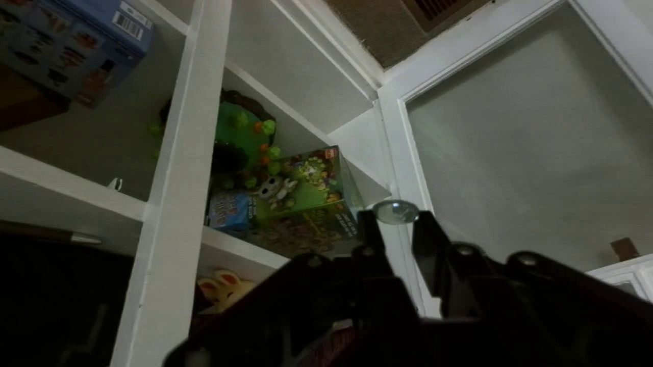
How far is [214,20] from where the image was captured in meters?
0.507

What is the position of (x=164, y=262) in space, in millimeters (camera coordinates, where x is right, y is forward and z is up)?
(-135, 308, -63)

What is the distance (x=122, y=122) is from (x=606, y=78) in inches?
32.05

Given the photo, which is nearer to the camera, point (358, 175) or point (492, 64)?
point (358, 175)

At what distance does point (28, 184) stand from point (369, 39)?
2.698 ft

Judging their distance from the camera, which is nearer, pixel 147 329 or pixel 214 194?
pixel 147 329

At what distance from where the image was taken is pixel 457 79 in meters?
0.873

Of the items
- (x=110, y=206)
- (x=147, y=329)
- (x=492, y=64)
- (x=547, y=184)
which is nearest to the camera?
(x=147, y=329)

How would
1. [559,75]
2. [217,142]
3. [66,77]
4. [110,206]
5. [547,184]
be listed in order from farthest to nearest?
[559,75]
[547,184]
[217,142]
[66,77]
[110,206]

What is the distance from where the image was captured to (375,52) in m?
0.971

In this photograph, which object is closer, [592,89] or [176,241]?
[176,241]

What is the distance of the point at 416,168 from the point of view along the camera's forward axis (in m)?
0.784

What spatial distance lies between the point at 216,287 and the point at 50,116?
397 millimetres

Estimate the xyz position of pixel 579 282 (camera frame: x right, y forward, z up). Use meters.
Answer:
(0.072, 0.108, -0.028)

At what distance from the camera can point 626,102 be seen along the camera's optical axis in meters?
0.613

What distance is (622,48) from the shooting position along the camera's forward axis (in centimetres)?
59.1

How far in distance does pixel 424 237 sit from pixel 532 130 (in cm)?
66.0

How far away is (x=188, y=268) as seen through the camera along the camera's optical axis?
12.74 inches

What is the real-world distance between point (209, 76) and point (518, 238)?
1.778 feet

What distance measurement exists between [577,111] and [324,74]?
520 mm

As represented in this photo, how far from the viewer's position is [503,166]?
27.87 inches

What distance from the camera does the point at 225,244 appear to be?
404 millimetres

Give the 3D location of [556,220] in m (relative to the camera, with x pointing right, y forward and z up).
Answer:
(0.365, 0.603, -0.055)
